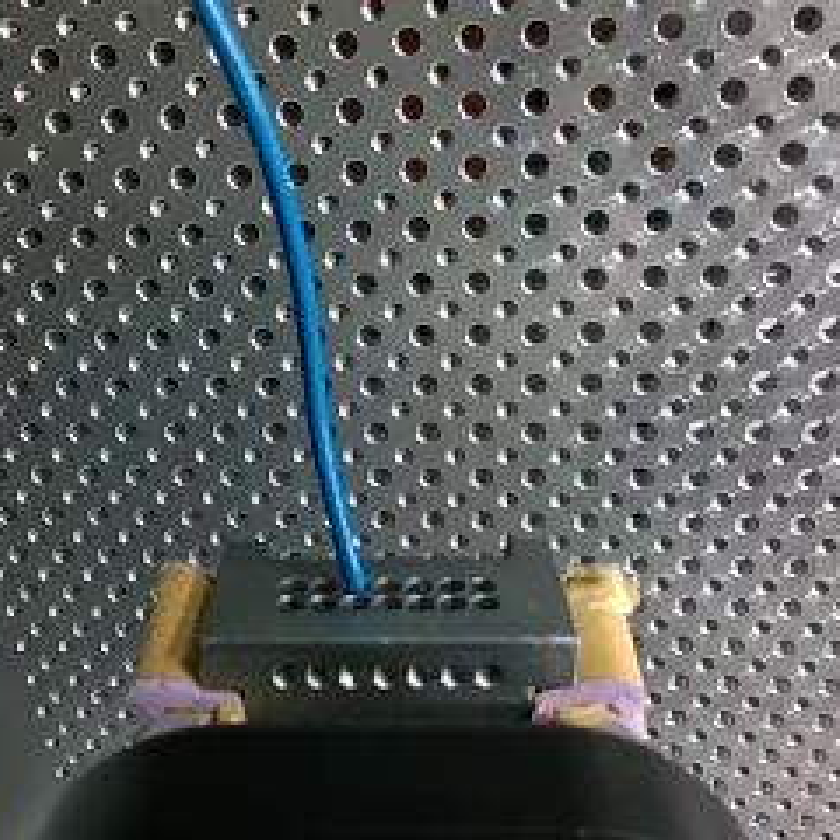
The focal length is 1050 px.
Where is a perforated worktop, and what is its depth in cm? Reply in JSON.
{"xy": [768, 351], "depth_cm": 36.9}
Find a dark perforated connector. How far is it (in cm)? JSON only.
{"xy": [386, 642], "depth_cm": 11.3}
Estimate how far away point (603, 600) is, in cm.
12.7
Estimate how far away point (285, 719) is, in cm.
11.7
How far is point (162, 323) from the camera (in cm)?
39.2
